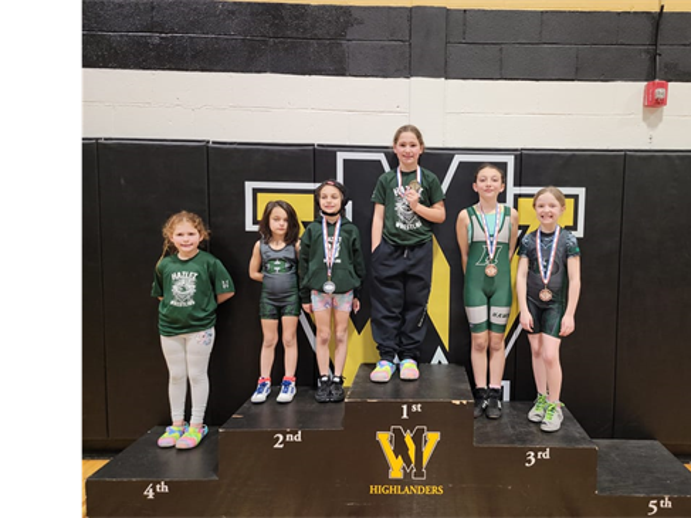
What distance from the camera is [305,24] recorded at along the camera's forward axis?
3.47 m

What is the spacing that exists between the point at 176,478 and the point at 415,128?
7.84 ft

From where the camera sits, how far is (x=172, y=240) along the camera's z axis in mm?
3205

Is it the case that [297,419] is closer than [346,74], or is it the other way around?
[297,419]

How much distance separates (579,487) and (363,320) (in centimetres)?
165

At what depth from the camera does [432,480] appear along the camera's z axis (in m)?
2.63

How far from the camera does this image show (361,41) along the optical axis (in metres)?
3.42

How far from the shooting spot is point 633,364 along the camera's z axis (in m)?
3.13

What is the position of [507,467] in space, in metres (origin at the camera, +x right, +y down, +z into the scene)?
(0.87, 1.13, 2.55)

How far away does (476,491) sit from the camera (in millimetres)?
2585

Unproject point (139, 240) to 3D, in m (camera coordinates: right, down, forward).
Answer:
(-1.34, -0.12, 3.51)

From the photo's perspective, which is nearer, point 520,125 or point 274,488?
point 274,488

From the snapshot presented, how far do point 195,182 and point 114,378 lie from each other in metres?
1.44

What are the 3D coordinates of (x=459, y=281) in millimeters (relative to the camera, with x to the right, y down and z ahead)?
(763, 154, 3235)

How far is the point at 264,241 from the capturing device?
3221 millimetres

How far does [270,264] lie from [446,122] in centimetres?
154

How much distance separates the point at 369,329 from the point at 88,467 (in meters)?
2.07

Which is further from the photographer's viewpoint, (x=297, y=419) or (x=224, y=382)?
(x=224, y=382)

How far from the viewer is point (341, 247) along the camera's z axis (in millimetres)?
3089

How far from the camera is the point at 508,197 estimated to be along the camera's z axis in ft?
10.2

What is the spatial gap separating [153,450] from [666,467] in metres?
3.13
